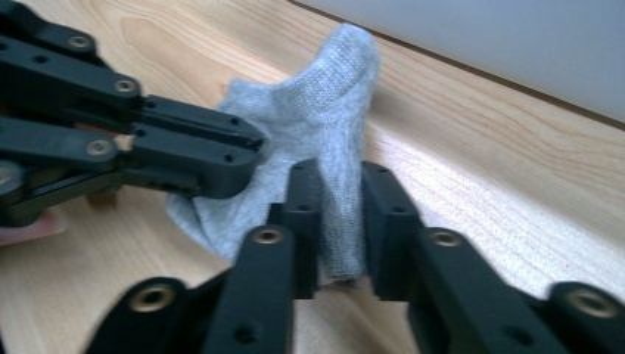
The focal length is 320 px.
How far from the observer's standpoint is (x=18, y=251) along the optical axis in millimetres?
145

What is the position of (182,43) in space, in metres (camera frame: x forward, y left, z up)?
(0.201, 0.082, 0.084)

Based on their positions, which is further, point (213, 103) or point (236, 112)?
point (213, 103)

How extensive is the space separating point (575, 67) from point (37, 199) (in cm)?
16.7

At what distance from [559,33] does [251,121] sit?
0.11 metres

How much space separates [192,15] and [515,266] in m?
0.23

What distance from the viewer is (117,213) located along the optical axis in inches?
5.66

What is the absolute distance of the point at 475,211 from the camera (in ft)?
0.36

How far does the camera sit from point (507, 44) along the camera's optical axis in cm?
11.8

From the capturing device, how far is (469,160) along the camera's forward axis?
12.1 cm

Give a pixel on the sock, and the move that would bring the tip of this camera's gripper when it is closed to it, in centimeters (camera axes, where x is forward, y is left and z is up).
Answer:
[332,111], offset (-1.7, 0.3, 2.6)

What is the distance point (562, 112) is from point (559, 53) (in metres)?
0.03

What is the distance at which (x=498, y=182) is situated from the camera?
0.12 meters

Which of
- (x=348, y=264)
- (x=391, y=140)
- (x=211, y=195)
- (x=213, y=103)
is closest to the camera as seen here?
(x=348, y=264)

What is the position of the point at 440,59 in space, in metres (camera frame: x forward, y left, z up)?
(0.149, -0.060, 0.054)

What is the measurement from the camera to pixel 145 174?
0.326 feet

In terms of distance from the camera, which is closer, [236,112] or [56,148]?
[56,148]

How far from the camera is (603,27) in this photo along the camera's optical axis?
0.09 metres
